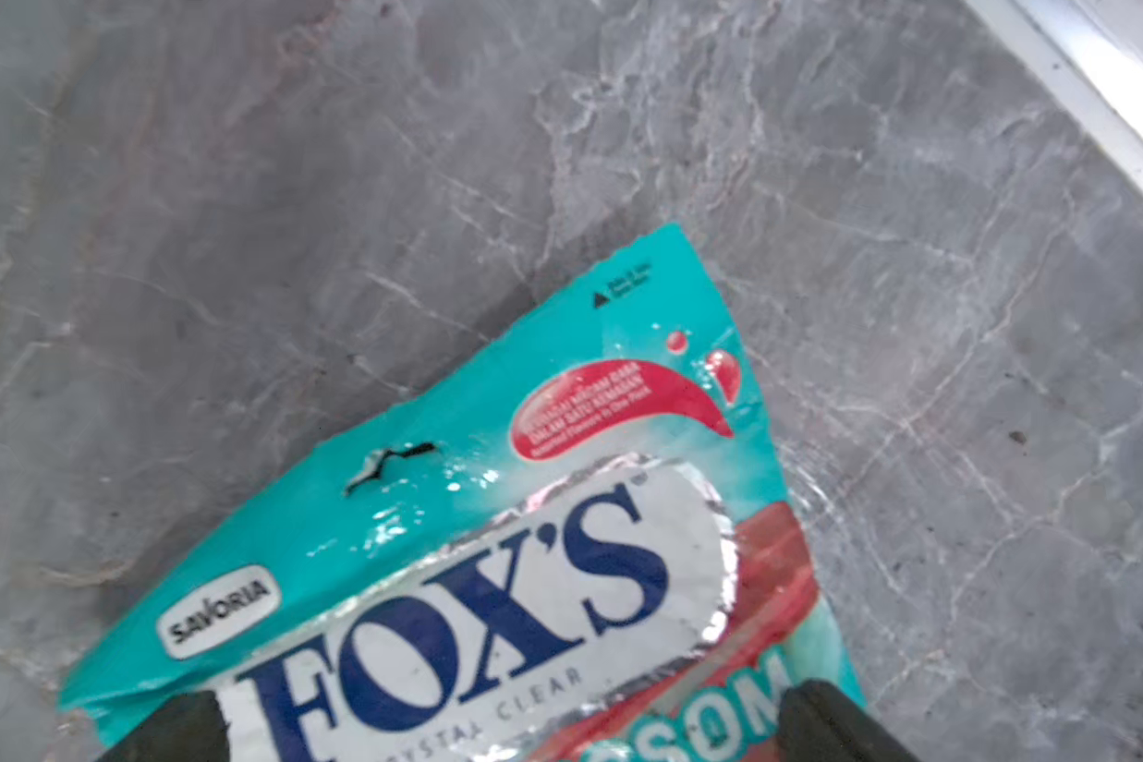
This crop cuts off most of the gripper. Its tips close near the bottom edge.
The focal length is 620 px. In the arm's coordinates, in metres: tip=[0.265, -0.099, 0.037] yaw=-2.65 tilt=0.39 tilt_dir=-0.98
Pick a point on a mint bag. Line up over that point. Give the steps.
Mint bag: at (491, 579)
Where the gripper would land: (504, 717)
Error right in the picture ~ -0.003 m
Error up in the picture ~ 0.021 m
Picture right, in the arm's axes = (cos(yaw), sin(yaw)) = (cos(-2.65), sin(-2.65)) = (-0.882, -0.472)
Picture up, in the arm's axes = (-sin(yaw), cos(yaw)) = (0.472, -0.882)
Move = error right * picture right + error up * picture up = -0.003 * (-0.882, -0.472) + 0.021 * (0.472, -0.882) = (0.013, -0.017) m
Goal = tip + move = (0.265, -0.099) + (0.013, -0.017) = (0.278, -0.116) m
Distance to move = sqrt(0.013**2 + (-0.017)**2) = 0.021 m
Lined up before moving (within 0.02 m)? 0.021 >= 0.02, so no
